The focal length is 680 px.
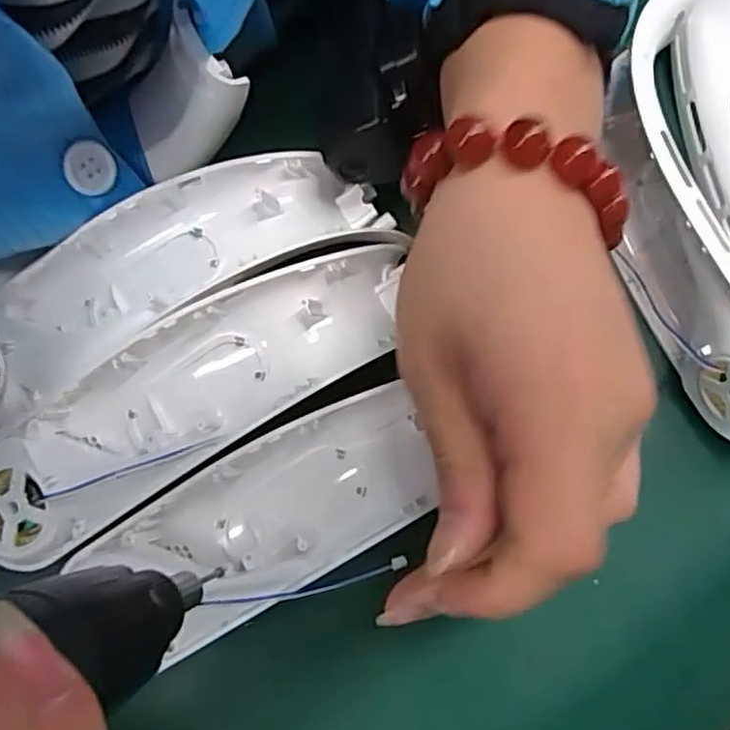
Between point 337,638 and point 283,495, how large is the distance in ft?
0.242

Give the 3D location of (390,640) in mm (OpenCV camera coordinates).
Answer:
(11, 116, 278)

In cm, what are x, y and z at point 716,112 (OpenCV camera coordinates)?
(16.0, -11.3, 29.9)

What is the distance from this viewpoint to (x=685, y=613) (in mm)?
264

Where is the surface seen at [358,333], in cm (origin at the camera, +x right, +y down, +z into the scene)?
(-0.2, -1.2, 27.2)

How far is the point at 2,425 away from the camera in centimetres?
26.5

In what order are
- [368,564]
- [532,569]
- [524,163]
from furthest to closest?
1. [368,564]
2. [524,163]
3. [532,569]

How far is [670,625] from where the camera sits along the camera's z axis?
26.2cm

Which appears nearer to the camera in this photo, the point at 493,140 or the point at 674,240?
the point at 493,140

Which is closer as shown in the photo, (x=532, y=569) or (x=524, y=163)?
(x=532, y=569)

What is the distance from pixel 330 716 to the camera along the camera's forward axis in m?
0.274

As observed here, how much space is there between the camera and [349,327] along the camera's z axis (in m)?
0.270

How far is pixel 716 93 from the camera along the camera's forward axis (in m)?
0.300

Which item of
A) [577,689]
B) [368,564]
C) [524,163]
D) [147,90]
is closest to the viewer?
[524,163]

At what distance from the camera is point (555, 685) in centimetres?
25.8

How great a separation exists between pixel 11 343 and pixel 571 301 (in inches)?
8.09

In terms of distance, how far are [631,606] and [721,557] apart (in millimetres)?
43

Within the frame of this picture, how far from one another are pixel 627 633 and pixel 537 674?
0.040 metres

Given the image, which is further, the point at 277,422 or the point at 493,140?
the point at 277,422

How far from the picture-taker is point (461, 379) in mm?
179

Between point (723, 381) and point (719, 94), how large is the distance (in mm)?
139

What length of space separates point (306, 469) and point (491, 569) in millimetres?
100

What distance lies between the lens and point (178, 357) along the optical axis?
26.3cm
